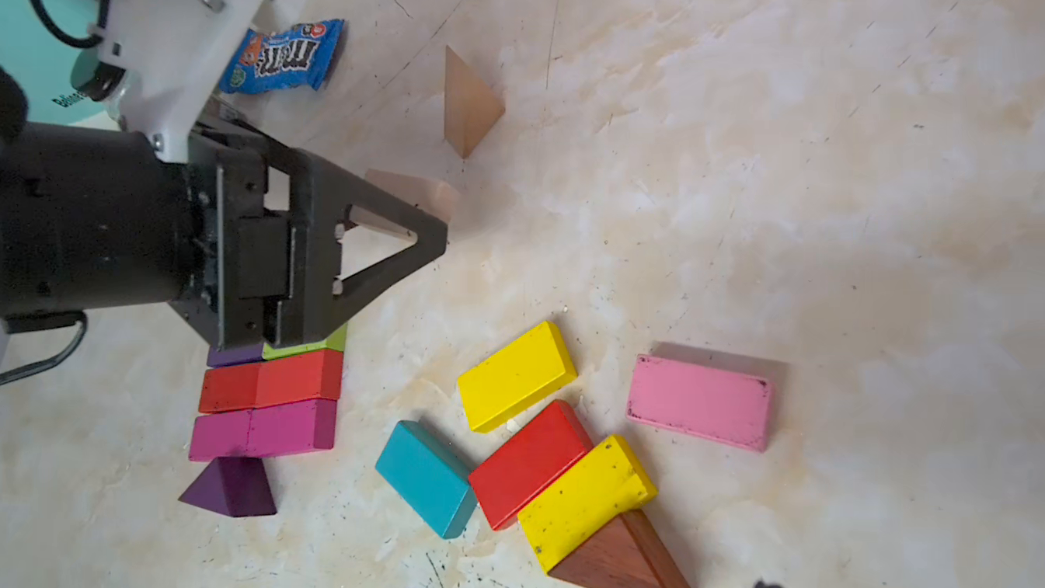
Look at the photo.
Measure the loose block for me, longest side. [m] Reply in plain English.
My estimate is 0.06m.
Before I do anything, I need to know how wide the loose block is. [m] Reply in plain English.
0.03m or so.
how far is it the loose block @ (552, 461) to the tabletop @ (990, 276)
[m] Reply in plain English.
About 0.20m, straight-line.
